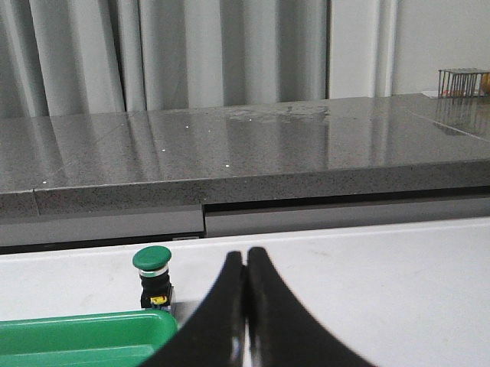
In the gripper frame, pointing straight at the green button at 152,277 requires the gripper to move down.
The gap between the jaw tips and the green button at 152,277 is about 28.4 cm.
